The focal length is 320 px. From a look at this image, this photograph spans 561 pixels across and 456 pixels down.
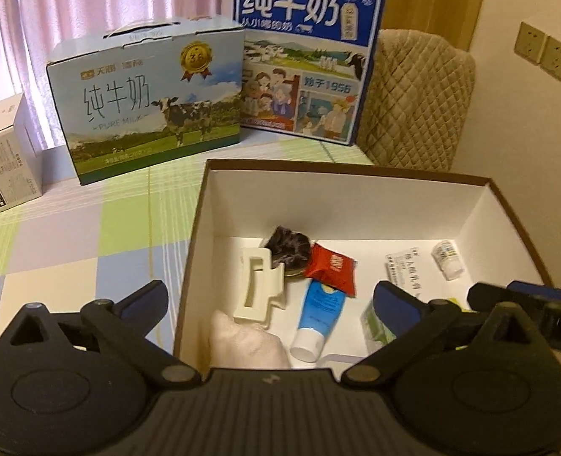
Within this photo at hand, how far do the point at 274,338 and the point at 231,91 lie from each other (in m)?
0.355

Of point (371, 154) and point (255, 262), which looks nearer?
point (255, 262)

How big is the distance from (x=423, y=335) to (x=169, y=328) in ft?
0.913

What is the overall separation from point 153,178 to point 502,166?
84.8 cm

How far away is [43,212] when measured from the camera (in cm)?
36.8

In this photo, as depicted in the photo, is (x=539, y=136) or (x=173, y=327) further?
(x=539, y=136)

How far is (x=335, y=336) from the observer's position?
31.1 cm

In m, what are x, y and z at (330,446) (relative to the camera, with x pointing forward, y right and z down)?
(0.044, 0.009, 0.037)

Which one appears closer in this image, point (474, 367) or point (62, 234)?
point (474, 367)

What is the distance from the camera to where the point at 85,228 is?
364 millimetres

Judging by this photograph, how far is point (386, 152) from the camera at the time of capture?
0.689 metres

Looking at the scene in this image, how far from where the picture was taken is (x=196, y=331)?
228mm

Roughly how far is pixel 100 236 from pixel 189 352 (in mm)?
244

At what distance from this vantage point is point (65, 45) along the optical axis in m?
0.313

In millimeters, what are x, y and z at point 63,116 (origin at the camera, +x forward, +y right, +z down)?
(324, -285, -143)

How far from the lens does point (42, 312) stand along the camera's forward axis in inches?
2.85

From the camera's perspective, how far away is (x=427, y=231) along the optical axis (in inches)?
15.48

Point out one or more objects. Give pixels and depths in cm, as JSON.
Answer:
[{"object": "blue tube", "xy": [318, 313], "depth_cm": 30.7}, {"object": "open box", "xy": [491, 208], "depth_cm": 33.0}, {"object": "red packet", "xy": [330, 266], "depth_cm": 32.7}, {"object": "dark scrunchie", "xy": [288, 248], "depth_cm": 34.1}, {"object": "checked tablecloth", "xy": [69, 242], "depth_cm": 34.5}]
